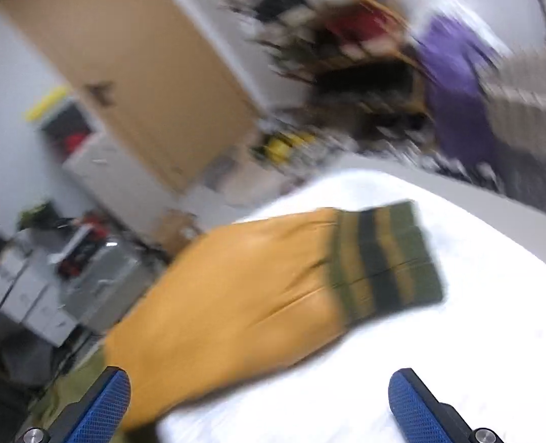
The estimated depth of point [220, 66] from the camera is two hundred one centimetres.
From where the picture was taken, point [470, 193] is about twenty-nine centimetres away.
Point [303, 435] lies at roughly fifteen centimetres from the camera.
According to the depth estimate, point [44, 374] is one hundred forty-one centimetres from the camera.
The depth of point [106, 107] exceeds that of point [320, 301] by one hundred fifty centimetres.
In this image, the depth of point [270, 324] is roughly nineteen centimetres.
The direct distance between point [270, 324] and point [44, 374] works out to two hundred seven centimetres.
